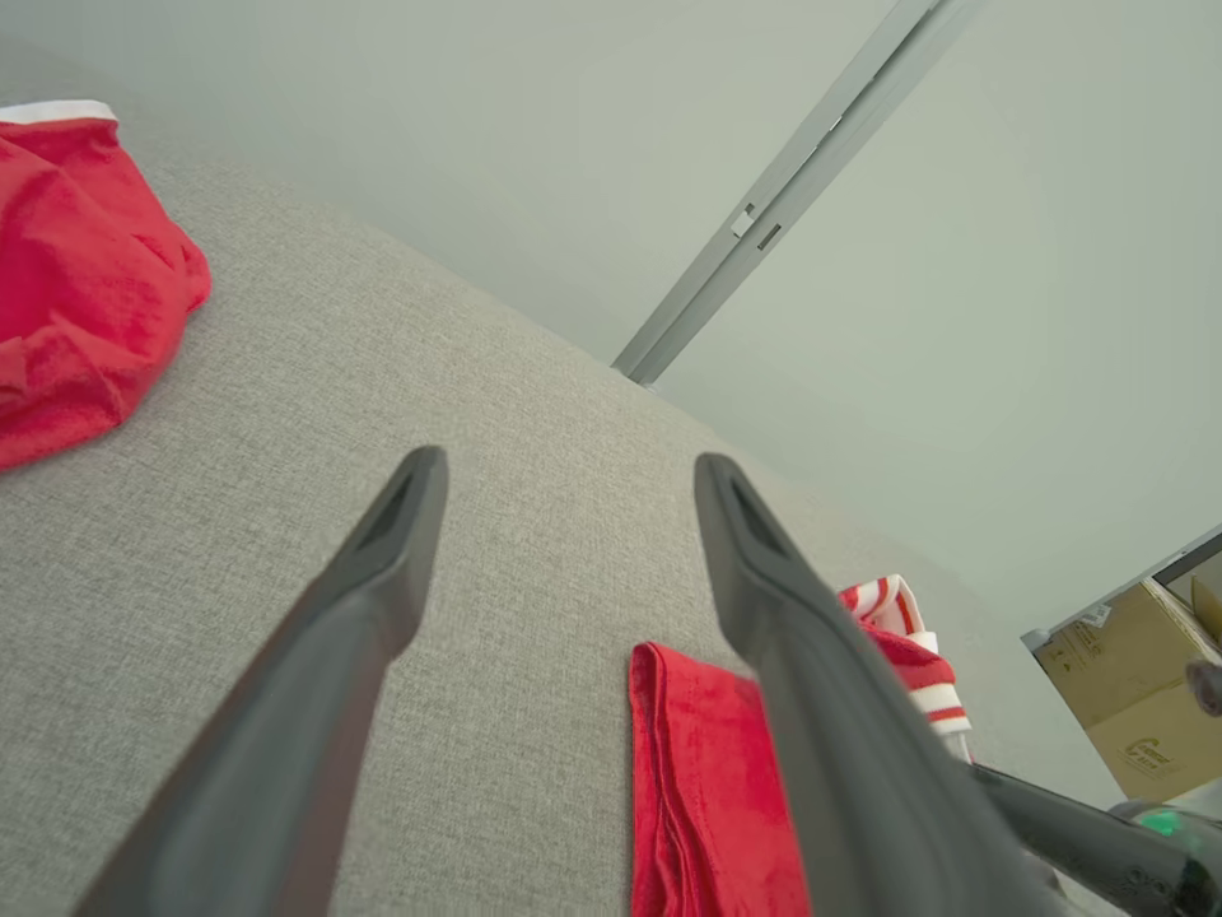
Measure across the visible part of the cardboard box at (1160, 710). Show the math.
Physical size: about 32.9 cm
Edges: (1106, 618), (1203, 782)
Size in the image = sqrt((1203 - 1106)^2 + (782 - 618)^2) = 191 px
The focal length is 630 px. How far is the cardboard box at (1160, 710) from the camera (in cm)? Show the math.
Depth = focal length * physical size / size in the image = 630 * 32.9 / 191 = 108.5 cm
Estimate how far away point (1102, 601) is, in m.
1.031
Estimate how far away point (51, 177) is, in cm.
20.2
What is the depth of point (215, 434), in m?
0.219
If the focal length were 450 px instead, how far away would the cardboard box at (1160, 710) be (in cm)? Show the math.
Depth = focal length * physical size / size in the image = 450 * 32.9 / 191 = 77.5 cm
